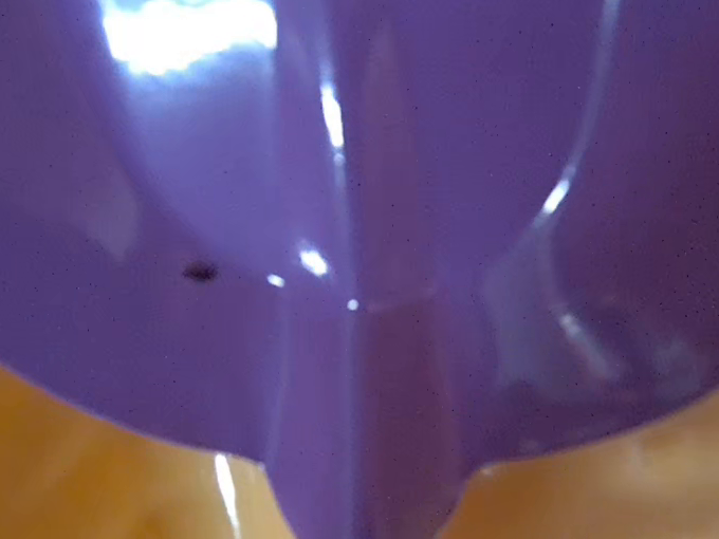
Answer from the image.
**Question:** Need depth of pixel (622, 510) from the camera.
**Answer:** About 9.6 cm

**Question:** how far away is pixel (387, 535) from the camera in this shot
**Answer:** About 7.1 cm

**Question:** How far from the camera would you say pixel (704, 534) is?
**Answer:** About 9.5 cm

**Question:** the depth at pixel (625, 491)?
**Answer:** About 9.5 cm

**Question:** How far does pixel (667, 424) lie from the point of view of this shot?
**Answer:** About 9.0 cm

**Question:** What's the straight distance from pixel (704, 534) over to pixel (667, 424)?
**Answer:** About 1.8 cm

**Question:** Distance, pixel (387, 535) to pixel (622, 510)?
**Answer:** About 4.3 cm

